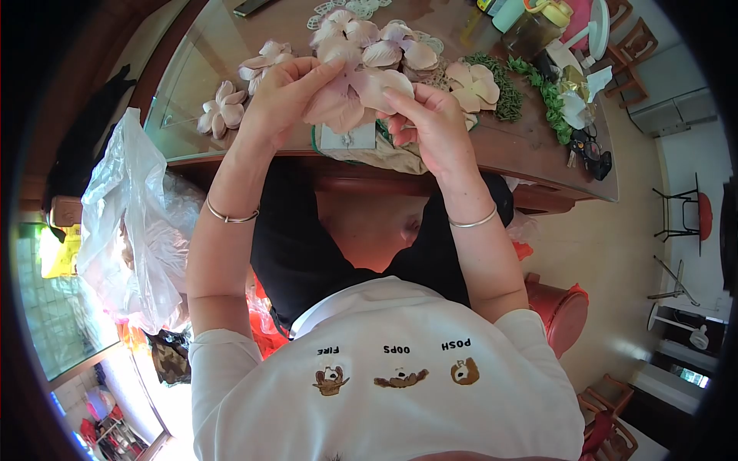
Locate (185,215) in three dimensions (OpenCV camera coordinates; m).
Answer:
(-0.319, -0.035, 0.292)

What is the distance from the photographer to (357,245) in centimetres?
81.9

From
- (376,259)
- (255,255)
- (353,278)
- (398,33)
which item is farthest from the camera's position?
(376,259)

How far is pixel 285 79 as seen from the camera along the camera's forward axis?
0.179m

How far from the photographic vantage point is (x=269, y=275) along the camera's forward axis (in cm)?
38.5

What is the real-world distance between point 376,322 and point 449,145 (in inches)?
7.34

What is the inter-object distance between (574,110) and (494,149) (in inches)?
10.51

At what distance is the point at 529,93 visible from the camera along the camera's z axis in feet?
1.212

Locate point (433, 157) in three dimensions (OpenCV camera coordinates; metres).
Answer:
(0.056, -0.080, 0.227)

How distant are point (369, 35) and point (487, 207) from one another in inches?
13.10

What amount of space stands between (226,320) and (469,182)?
30.9 cm

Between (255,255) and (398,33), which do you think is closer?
(398,33)

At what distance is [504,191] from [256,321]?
0.740m

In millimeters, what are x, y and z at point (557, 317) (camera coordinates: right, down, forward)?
(591, 270, 577)

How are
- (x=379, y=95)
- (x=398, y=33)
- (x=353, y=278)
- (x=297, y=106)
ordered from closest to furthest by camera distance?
(x=297, y=106) → (x=379, y=95) → (x=398, y=33) → (x=353, y=278)

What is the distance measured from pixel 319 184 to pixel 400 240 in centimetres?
33.9

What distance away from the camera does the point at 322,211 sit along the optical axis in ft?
2.695

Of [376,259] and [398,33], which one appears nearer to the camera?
[398,33]

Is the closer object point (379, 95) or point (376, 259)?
point (379, 95)

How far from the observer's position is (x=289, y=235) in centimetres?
37.7

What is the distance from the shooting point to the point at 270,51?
26.2 cm

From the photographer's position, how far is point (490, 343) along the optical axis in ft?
0.638

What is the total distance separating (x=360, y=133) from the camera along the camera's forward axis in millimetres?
322
